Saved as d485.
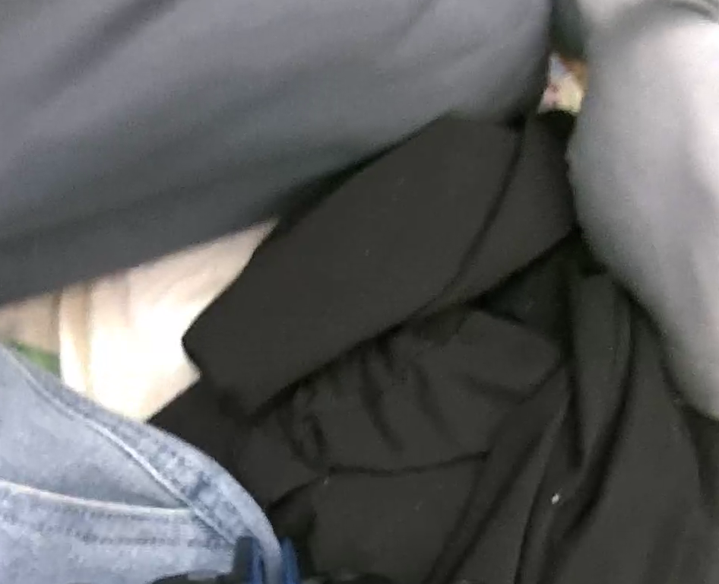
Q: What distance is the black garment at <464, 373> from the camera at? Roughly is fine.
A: 181 mm or so.
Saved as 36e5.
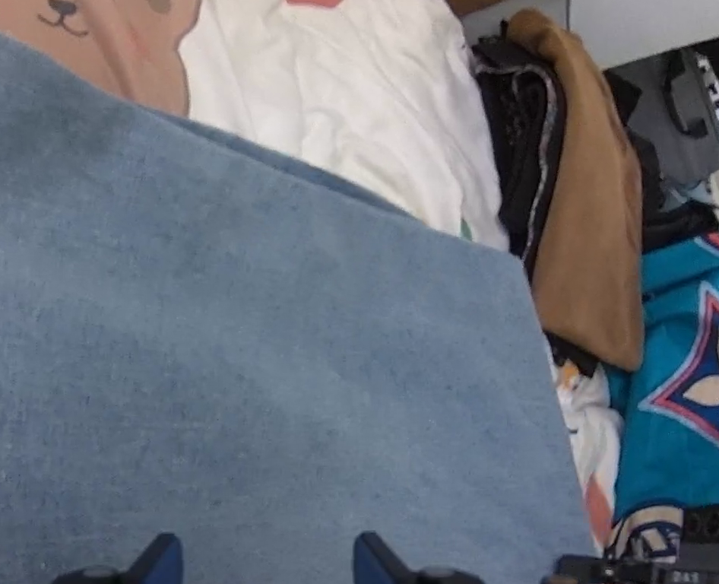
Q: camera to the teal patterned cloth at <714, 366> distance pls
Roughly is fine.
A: Estimated at 530 mm.
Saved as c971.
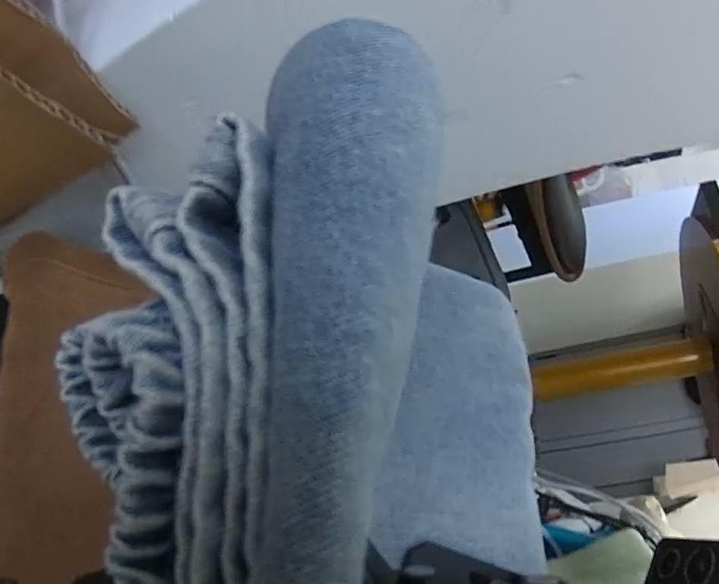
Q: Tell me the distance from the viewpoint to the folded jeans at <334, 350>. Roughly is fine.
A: Approximately 84 mm.
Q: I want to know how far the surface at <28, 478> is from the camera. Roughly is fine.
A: 225 mm.
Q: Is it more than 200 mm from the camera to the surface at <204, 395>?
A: no
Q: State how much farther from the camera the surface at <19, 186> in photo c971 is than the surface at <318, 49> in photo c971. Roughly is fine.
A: Something like 179 mm.
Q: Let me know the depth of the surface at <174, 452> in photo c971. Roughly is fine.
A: Close to 90 mm.
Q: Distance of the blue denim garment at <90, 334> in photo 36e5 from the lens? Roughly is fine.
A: Roughly 170 mm from the viewpoint.
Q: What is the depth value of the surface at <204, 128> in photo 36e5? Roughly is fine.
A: It's 228 mm away.
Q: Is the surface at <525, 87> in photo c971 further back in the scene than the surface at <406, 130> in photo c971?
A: yes
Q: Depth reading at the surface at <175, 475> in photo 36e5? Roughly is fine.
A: Estimated at 184 mm.
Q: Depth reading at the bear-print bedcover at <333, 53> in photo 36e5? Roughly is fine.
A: Depth: 370 mm.
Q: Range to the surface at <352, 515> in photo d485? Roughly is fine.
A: 161 mm.
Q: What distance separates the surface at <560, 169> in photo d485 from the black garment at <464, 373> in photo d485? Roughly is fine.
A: Straight line: 87 mm.
